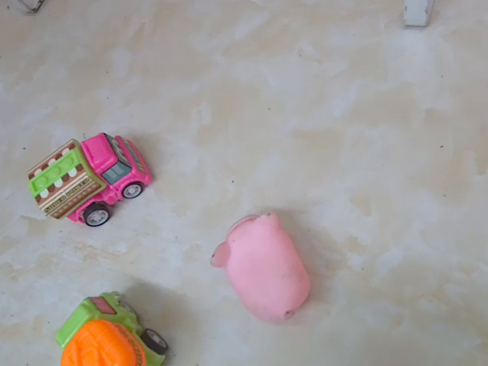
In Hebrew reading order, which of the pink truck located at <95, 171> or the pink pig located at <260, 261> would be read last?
the pink truck
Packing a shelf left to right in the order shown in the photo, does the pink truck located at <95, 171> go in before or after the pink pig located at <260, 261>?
before
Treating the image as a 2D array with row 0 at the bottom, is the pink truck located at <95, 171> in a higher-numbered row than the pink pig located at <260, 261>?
yes
